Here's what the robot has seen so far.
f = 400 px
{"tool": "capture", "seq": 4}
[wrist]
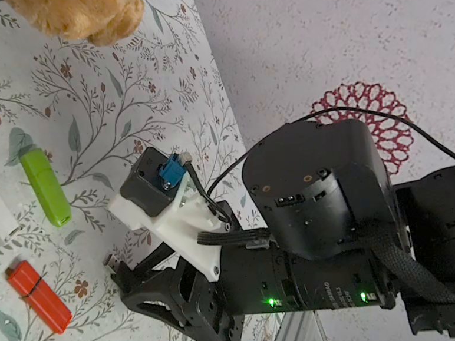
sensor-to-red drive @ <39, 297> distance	26.4 cm
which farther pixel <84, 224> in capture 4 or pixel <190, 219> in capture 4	pixel <84, 224> in capture 4
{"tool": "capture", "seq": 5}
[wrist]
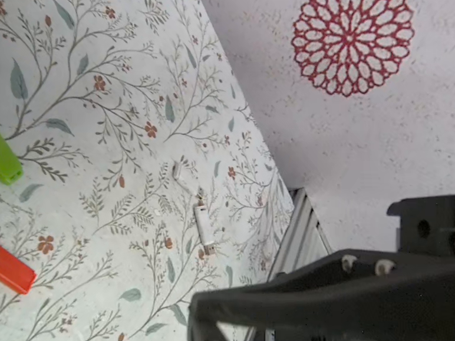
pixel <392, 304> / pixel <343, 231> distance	72.4 cm
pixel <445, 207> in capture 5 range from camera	15.2 cm
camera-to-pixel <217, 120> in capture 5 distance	56.8 cm
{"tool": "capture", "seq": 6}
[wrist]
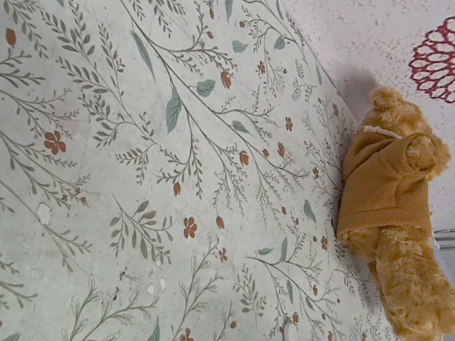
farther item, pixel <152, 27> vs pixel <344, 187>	pixel <344, 187>
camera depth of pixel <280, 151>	46.0 cm
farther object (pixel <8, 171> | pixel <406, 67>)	pixel <406, 67>
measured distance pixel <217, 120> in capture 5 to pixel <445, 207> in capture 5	43.5 cm
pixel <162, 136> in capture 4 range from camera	48.1 cm
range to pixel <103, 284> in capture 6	24.8 cm
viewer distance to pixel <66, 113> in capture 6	25.2 cm
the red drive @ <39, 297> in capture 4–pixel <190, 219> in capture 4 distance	11.8 cm
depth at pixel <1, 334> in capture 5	24.7 cm
